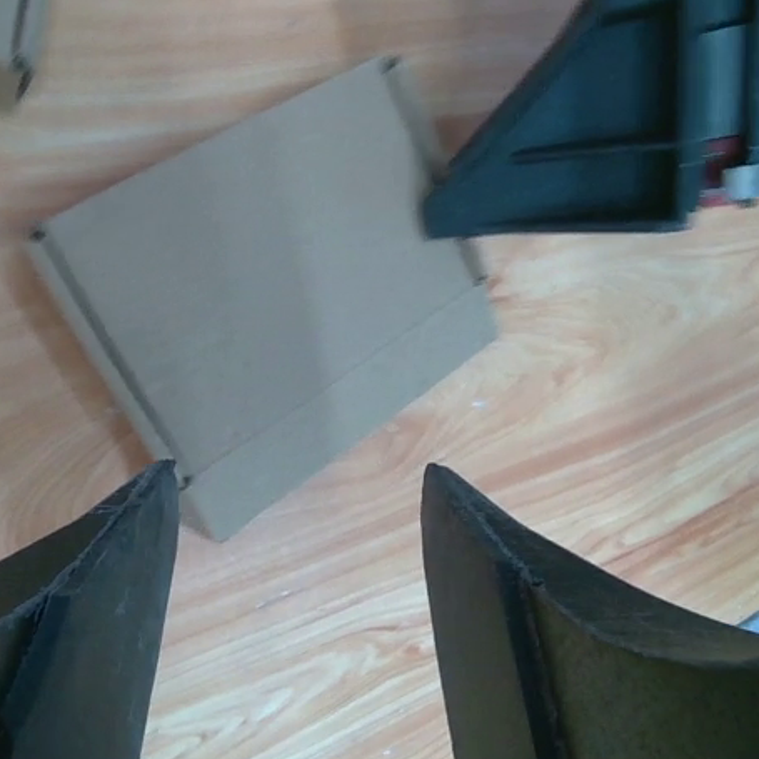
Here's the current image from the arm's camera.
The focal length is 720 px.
(1) Find: distance between gripper tips and the cardboard blank @ 274,316. I need it in m. Digits only.
Solution: 0.083
